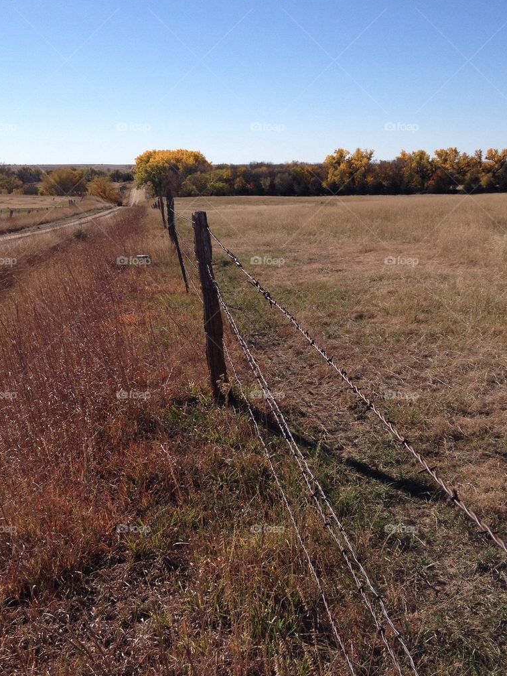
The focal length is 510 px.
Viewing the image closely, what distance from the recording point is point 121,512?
3088mm

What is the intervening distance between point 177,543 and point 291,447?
1.02m

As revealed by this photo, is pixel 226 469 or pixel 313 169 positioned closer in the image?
pixel 226 469

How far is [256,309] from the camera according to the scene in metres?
8.56

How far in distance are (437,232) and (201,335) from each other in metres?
12.4

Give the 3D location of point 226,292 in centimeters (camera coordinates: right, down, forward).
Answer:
(-51, -87, 982)

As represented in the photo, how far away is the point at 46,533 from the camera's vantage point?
2748 mm

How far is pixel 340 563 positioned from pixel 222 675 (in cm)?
90

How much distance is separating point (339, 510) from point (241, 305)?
589 centimetres

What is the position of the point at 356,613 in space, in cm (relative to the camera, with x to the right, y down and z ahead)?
(49, 131, 237)

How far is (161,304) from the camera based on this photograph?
322 inches

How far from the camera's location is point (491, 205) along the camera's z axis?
20520mm

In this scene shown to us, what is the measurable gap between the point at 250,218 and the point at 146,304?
18.5m

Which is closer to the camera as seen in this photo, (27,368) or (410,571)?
(410,571)

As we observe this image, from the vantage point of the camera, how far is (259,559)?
2.62 metres

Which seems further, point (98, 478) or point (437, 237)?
point (437, 237)

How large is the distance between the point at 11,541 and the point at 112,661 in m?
0.96

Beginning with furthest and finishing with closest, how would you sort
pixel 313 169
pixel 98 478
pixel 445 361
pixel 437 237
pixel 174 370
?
pixel 313 169, pixel 437 237, pixel 445 361, pixel 174 370, pixel 98 478

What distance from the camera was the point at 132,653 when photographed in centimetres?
216

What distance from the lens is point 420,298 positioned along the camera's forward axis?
28.7 ft

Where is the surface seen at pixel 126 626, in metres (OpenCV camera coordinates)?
(-0.60, 1.36, 2.36)

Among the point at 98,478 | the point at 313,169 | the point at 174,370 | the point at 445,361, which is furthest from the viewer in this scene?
the point at 313,169

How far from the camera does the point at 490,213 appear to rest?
17.9 m
